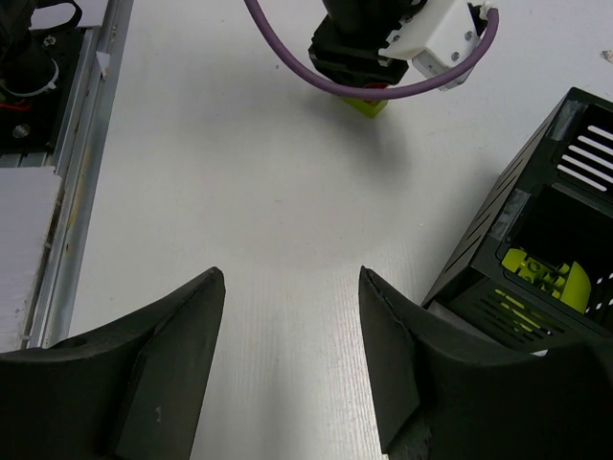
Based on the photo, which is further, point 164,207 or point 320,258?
point 164,207

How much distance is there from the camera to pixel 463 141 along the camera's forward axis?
43.5 centimetres

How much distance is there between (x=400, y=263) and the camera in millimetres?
376

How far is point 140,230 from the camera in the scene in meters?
0.394

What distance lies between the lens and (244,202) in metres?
0.406

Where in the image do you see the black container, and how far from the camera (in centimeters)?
(498, 225), 24.8 centimeters

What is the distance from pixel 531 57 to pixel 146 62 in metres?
0.510

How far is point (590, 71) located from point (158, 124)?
55.0 centimetres

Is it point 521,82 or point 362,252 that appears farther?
point 521,82

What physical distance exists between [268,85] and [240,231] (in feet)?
0.669

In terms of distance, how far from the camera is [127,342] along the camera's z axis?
7.6 centimetres

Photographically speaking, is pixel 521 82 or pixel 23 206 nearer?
pixel 23 206

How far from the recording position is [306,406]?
323mm

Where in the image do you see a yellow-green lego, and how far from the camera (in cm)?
(541, 273), 30.6 cm

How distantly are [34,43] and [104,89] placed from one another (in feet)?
0.282

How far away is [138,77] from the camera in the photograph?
0.484 meters

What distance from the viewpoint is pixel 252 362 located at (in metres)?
0.339

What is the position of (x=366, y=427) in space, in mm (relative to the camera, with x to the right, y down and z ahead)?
(50, 163, 316)

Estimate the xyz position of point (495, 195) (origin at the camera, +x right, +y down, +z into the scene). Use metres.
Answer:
(0.164, -0.034, 0.325)
